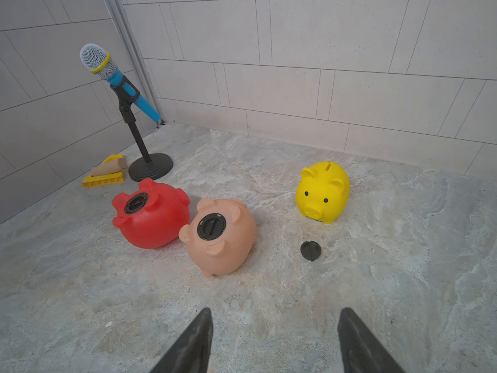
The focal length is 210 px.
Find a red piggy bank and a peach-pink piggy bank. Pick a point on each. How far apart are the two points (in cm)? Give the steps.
Red piggy bank: pixel (152, 213), depth ≈ 34.3 cm
Peach-pink piggy bank: pixel (219, 238), depth ≈ 29.6 cm
Offset across the image ≈ 12.5 cm
Depth offset = 34.3 - 29.6 = 4.7 cm
Total distance = √(offset across the image² + depth offset²) = √(12.5² + 4.7²) = 13.4 cm
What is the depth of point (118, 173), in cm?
55.1
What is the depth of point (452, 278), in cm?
33.9
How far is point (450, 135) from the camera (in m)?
0.51
